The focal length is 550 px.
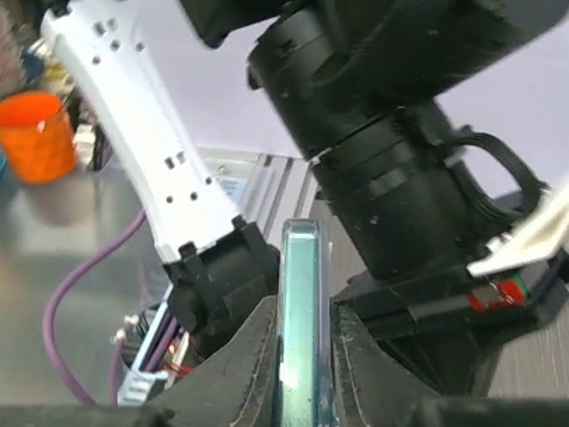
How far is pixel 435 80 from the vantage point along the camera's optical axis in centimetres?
16.8

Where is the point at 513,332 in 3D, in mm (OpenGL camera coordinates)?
(83, -43, -191)

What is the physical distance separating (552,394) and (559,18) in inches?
16.93

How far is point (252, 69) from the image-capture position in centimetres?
22.2

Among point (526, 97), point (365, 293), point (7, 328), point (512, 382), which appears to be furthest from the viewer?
point (526, 97)

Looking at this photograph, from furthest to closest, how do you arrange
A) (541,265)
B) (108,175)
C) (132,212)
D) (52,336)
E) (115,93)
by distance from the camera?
(108,175), (132,212), (115,93), (52,336), (541,265)

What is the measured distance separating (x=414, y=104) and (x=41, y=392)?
17.77 inches

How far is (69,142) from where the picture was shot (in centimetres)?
72.4

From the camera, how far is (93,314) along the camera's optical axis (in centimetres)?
56.5

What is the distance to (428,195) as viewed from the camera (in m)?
0.204

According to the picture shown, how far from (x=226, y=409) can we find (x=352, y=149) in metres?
0.144

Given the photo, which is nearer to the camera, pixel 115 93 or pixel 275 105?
pixel 275 105

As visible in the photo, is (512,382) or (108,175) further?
(108,175)

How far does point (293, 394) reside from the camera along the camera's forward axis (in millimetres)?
105

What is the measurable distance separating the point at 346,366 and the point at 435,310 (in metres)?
0.113

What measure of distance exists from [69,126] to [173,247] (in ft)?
1.297

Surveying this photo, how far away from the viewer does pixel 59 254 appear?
0.634 meters

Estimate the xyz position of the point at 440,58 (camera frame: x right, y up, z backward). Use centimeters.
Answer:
(4.5, 4.4, -15.7)

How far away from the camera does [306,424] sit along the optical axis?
0.101 m

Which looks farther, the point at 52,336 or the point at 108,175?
the point at 108,175

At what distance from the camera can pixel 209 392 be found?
8.4 centimetres

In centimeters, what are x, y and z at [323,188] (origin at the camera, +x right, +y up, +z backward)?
(1.6, 1.0, -22.4)

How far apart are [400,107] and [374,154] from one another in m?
0.019
